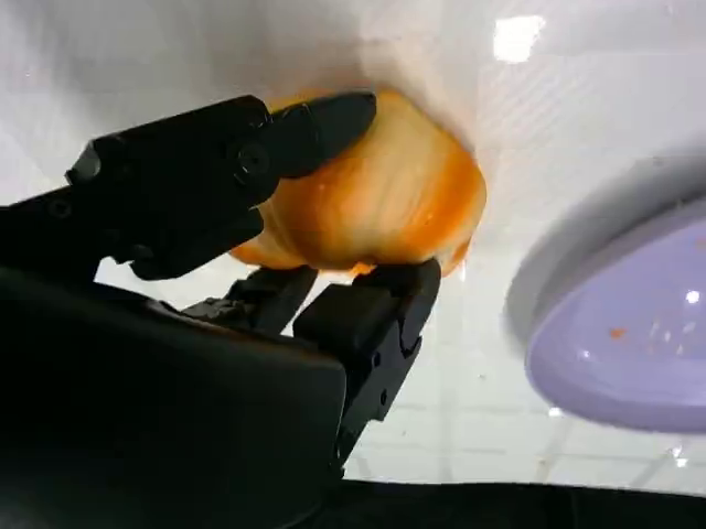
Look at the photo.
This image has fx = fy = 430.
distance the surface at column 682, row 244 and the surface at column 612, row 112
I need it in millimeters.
67
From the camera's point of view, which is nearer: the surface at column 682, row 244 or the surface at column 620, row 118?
surface at column 620, row 118
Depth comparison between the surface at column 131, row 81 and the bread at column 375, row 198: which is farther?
surface at column 131, row 81
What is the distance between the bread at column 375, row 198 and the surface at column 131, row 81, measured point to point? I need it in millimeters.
101
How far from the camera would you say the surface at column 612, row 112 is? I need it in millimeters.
142
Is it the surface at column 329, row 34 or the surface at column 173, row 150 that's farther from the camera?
surface at column 329, row 34
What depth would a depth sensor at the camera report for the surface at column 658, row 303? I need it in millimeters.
200
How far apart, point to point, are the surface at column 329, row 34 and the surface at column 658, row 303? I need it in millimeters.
187
